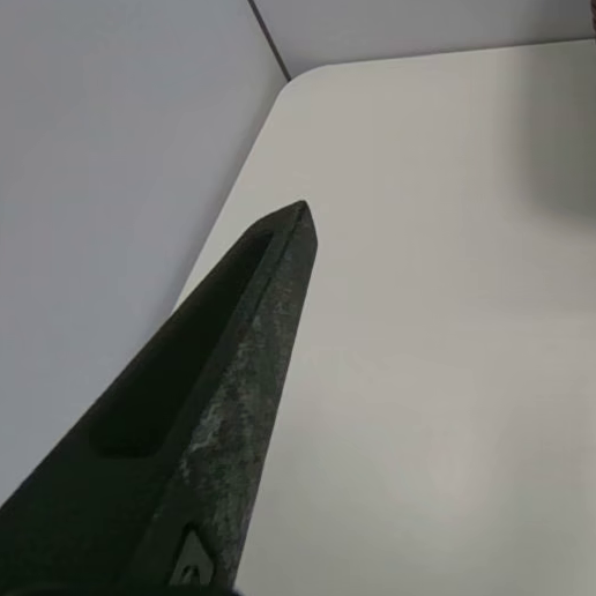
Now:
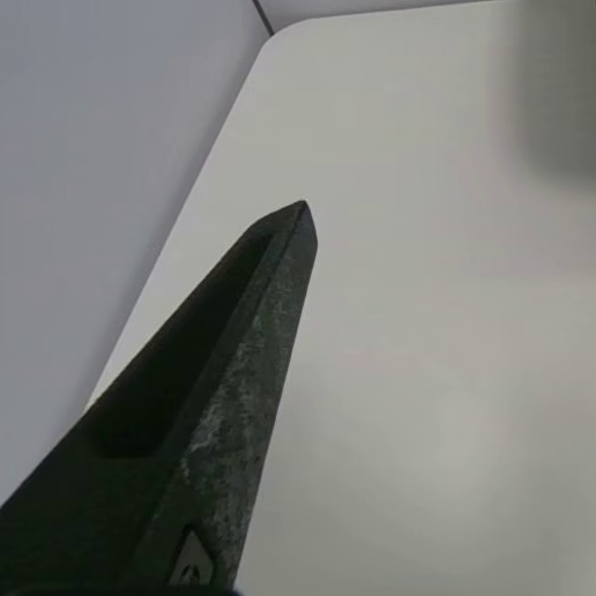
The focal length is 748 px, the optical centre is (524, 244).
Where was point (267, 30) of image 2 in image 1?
[284, 75]
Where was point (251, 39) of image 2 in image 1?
[268, 84]
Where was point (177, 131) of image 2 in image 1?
[198, 172]
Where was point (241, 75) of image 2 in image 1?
[259, 119]
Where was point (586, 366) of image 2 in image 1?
[590, 398]
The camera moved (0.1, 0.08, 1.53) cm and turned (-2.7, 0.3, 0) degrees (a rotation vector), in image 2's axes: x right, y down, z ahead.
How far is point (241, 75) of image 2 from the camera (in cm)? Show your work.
Match in image 1: (259, 119)
Lens distortion: small
Without the rotation = (259, 119) rotated by (2.7, -0.3, 0) degrees = (252, 82)
Parallax in x = 252 - 241 = 11 px
Pixels from centre = 252 - 524 = -272 px
Depth = (focal length · move right - pixels from centre · move ahead) / parallax = (748 · 0.1 - (-272) · 1.53) / 11 = (74.8 - (-416.16)) / 11 = 490.96 / 11 = 44.6 cm
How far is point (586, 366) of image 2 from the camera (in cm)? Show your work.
Match in image 1: (590, 398)
Lens distortion: small
Without the rotation = (590, 398) rotated by (2.7, -0.3, 0) degrees = (586, 362)
Parallax in y = 362 - 366 = -4 px, too small to triangulate
Depth ≈ 28.4 cm
